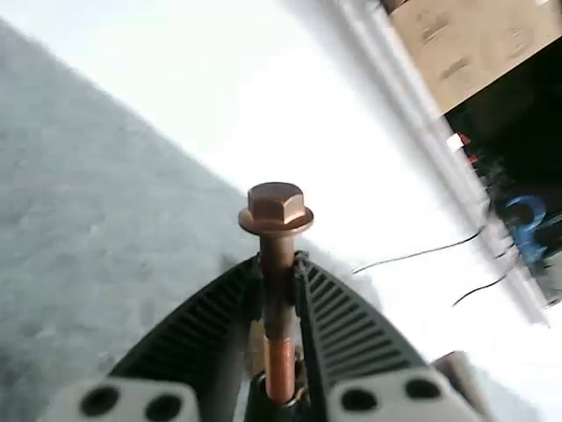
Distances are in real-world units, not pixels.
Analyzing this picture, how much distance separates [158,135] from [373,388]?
46.4 cm

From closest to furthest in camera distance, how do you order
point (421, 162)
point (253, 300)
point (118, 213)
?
point (253, 300), point (118, 213), point (421, 162)

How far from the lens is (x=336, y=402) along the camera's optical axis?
7.6 centimetres

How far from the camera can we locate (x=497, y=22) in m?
0.522

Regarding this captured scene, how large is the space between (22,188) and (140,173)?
0.161 metres

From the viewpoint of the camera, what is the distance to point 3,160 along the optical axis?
30.2cm

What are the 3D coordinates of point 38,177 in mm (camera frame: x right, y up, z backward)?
(-196, 27, -321)

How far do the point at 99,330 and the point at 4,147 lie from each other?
16.6cm

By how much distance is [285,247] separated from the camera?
131 mm

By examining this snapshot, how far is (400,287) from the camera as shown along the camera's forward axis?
0.863 meters

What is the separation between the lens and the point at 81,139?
403 mm

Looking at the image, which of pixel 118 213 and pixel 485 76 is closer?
pixel 118 213

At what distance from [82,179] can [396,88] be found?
0.421 meters

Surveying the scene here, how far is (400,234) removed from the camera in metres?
0.780

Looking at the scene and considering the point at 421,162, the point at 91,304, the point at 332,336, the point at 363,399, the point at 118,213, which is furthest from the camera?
the point at 421,162

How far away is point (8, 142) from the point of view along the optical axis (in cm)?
31.8

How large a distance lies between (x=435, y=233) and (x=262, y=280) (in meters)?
0.749

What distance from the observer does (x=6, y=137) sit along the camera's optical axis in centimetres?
32.0

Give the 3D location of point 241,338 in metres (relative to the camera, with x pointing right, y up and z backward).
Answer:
(-0.011, -0.035, -0.110)

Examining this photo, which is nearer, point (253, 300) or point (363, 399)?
point (363, 399)

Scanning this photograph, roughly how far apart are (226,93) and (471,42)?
33.4 centimetres

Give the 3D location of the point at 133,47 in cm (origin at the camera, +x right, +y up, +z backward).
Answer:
(-15.5, 17.1, -41.8)

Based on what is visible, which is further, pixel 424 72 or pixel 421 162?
pixel 421 162
